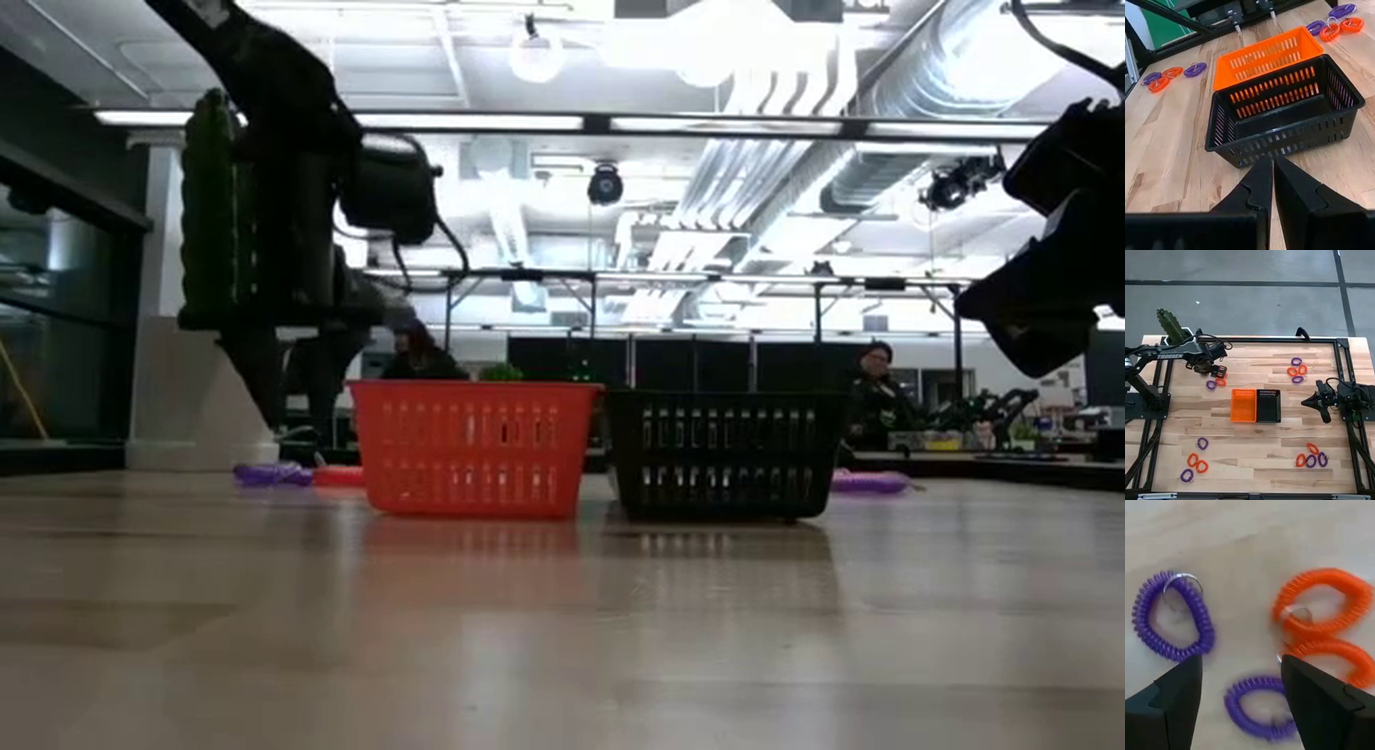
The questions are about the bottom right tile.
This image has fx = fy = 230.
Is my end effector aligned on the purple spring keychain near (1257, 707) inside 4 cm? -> no
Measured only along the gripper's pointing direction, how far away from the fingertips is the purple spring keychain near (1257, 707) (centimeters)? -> Counting only the direction the gripper points, the purple spring keychain near (1257, 707) is ahead of the jaw tips by 3.5 cm.
